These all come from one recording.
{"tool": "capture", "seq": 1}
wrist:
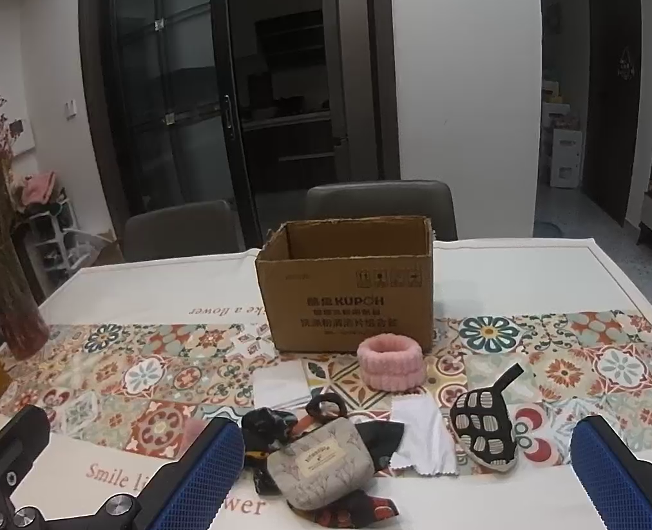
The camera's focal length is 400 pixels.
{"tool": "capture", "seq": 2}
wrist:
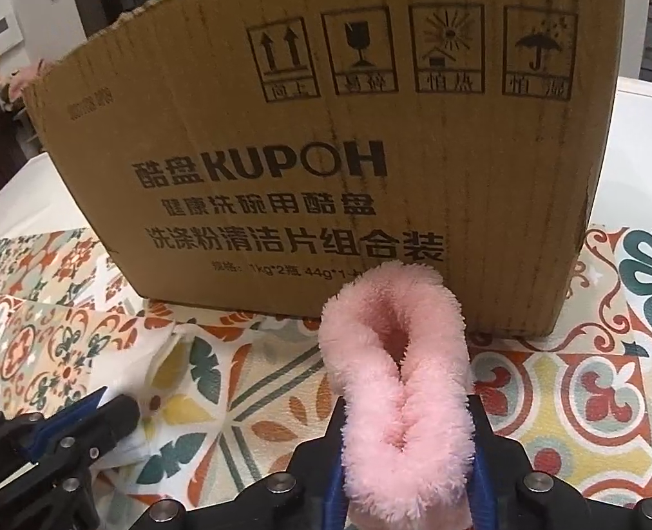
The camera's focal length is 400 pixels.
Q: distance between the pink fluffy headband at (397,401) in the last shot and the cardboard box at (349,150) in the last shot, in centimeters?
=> 6.9
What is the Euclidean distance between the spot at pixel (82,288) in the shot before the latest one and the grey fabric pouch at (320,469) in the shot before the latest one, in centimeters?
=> 90.9
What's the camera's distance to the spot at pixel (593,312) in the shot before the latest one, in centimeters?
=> 53.3
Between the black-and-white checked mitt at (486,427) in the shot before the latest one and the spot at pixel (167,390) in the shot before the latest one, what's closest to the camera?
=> black-and-white checked mitt at (486,427) in the shot before the latest one
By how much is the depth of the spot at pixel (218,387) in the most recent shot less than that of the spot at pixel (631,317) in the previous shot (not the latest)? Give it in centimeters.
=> 32.3
